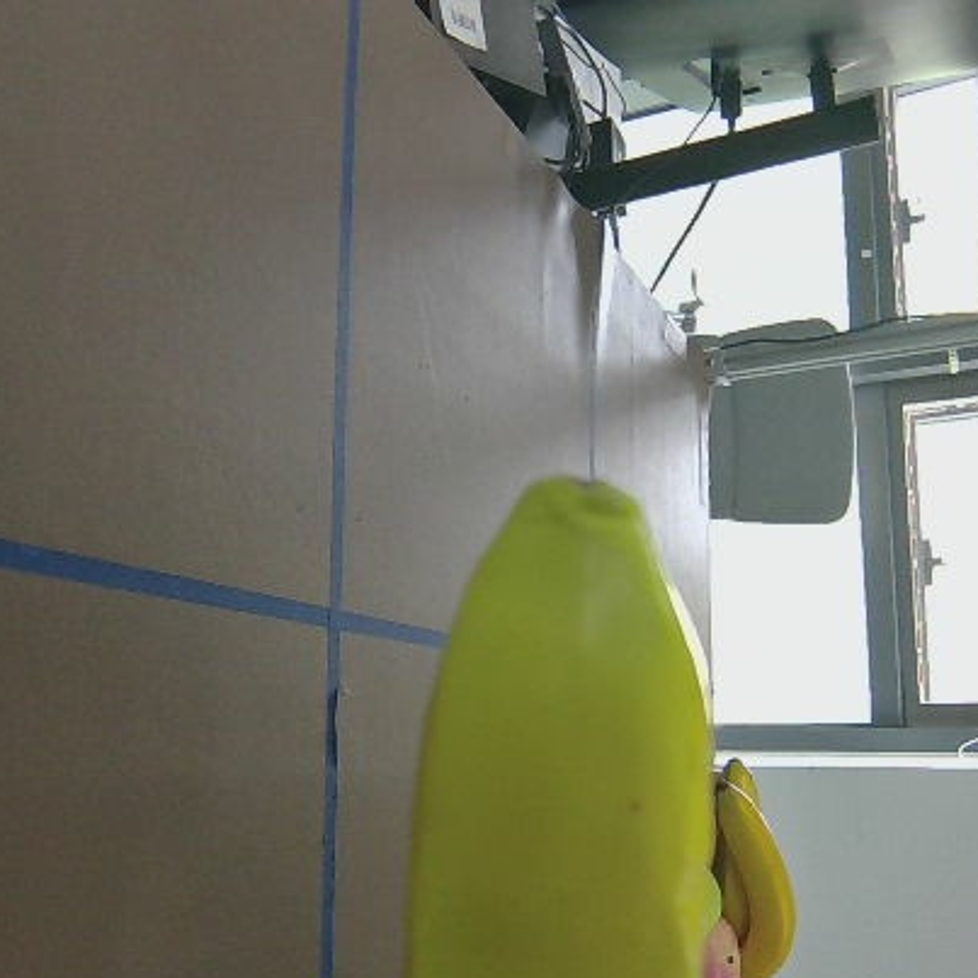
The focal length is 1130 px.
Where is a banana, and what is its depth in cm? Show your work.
Pixel: (561, 903)
Endpoints: (416, 817), (707, 834)
Size in the image = √((707 − 416)² + (834 − 817)²) = 291 px
Real size ≈ 3.4 cm
Distance from the camera = focal length × real size ÷ size in the image = 1130 × 3.4 ÷ 291 = 13.2 cm
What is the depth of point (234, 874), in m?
0.50
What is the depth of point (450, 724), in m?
0.13
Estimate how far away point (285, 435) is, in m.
0.56
